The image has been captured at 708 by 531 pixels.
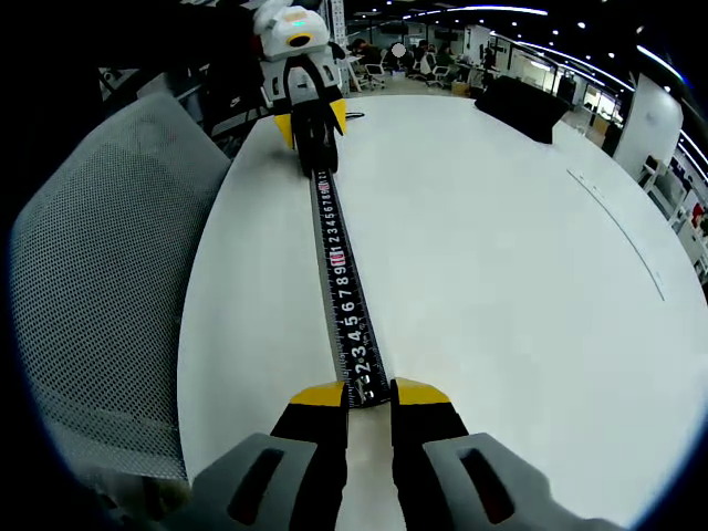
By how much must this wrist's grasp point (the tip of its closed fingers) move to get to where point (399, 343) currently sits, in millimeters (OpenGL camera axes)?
(19, 16, -17)

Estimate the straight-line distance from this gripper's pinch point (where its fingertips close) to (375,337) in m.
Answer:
0.028

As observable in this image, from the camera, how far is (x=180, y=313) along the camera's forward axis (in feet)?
0.600

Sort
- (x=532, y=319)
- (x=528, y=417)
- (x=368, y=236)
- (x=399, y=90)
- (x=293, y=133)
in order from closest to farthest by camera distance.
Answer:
(x=528, y=417)
(x=532, y=319)
(x=368, y=236)
(x=293, y=133)
(x=399, y=90)

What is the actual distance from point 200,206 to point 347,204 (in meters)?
0.208

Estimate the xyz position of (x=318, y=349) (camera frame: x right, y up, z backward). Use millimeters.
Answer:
(-29, -49, -143)

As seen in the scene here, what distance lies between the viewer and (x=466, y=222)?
202mm

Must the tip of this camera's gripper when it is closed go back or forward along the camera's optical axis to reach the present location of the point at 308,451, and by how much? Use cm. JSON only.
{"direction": "back", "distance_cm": 7.3}

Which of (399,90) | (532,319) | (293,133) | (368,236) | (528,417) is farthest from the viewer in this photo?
(399,90)

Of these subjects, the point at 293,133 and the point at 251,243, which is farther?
the point at 293,133

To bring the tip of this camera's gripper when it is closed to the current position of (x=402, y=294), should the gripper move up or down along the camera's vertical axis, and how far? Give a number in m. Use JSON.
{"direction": "up", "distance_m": 0.046}

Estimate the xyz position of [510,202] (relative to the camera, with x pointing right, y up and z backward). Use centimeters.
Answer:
(16.6, 7.8, -22.0)

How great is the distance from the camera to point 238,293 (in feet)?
0.557

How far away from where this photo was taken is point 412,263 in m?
0.177

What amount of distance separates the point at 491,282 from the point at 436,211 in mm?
87

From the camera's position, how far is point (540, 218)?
0.205 meters

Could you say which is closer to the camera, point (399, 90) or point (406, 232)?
point (406, 232)

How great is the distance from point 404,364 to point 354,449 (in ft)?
0.199

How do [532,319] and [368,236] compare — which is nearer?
[532,319]

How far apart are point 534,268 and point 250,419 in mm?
249

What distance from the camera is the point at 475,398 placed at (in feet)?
0.382

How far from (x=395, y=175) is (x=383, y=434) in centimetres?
24.9

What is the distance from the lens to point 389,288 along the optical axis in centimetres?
16.6

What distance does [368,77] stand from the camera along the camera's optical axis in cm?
315.8

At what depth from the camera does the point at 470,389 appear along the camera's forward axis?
120 millimetres

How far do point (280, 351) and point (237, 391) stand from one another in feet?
0.141

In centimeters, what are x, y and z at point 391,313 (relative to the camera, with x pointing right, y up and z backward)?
(1.8, -2.8, -15.5)
